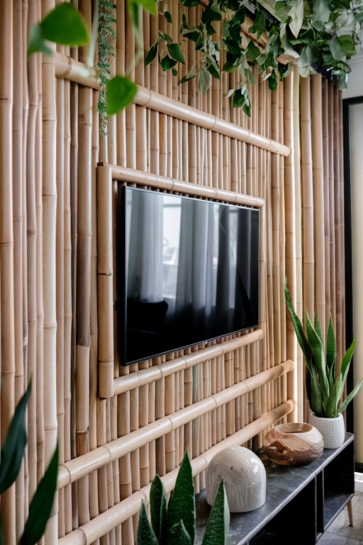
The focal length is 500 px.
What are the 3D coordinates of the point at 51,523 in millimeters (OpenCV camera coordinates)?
(-374, 725, 1441)

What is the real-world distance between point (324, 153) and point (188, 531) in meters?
2.54

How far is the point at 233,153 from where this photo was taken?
8.14ft

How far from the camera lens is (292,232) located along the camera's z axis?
2990 millimetres

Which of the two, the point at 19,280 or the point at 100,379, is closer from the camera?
the point at 19,280

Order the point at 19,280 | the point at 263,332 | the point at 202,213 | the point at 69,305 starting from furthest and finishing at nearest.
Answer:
1. the point at 263,332
2. the point at 202,213
3. the point at 69,305
4. the point at 19,280

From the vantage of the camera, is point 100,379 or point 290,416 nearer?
point 100,379

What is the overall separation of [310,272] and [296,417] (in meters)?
0.90

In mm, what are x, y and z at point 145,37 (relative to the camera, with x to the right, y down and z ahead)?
(-138, -911, 1938)

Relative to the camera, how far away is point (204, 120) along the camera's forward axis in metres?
2.21

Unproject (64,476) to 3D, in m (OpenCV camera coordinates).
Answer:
(-0.36, 0.62, 1.53)

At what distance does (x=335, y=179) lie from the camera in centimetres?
334

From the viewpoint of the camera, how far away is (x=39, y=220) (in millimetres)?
1420

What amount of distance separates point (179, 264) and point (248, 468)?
85 centimetres

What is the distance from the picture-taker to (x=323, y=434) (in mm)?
2678

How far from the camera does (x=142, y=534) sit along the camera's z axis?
1.27 meters

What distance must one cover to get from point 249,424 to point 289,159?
155 cm

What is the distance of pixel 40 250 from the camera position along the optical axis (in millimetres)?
1435

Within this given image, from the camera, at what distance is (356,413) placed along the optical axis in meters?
3.43

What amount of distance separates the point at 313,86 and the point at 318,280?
1229 mm

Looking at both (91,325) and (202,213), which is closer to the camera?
(91,325)

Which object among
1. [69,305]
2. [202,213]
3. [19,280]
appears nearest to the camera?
[19,280]

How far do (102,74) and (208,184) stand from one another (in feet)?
2.60
